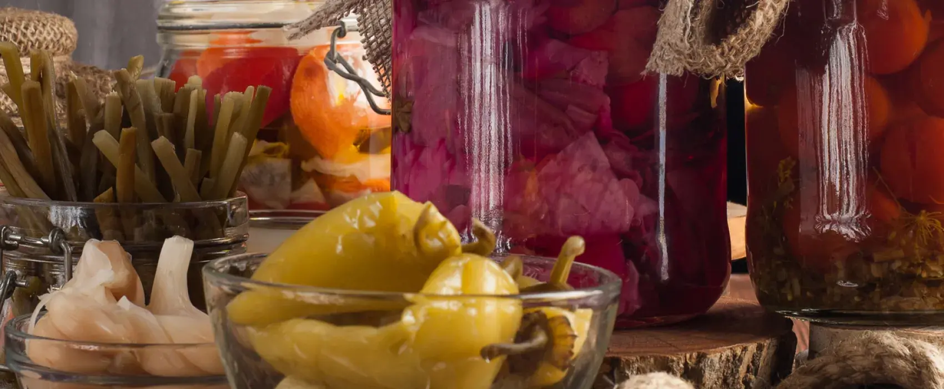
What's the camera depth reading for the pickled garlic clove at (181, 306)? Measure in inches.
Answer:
Around 19.8 in
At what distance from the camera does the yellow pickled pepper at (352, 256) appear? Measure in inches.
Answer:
Around 16.9 in
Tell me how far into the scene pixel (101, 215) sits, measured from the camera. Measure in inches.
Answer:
Around 21.5 in
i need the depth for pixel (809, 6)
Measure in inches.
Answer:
Around 20.8 in
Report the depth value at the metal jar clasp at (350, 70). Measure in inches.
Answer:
Around 25.0 in
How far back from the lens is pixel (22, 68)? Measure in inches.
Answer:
Around 22.7 in
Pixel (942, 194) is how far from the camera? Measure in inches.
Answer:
Around 20.5 in
